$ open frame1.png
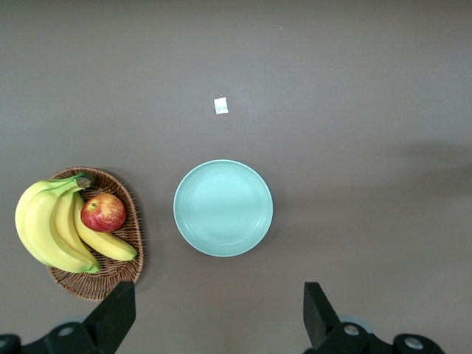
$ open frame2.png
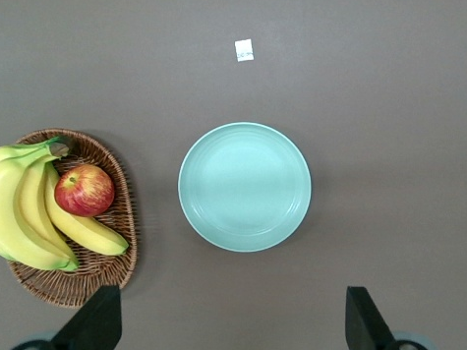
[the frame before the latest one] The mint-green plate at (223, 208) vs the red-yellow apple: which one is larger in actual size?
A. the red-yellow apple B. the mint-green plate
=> B
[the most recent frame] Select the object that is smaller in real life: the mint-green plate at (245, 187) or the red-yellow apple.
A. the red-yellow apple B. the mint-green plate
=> A
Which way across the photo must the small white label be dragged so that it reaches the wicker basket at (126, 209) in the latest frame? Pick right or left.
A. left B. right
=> A
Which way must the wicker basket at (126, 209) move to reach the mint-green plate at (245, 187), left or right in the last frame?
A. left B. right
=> B
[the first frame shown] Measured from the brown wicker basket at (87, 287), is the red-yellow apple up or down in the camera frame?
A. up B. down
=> A
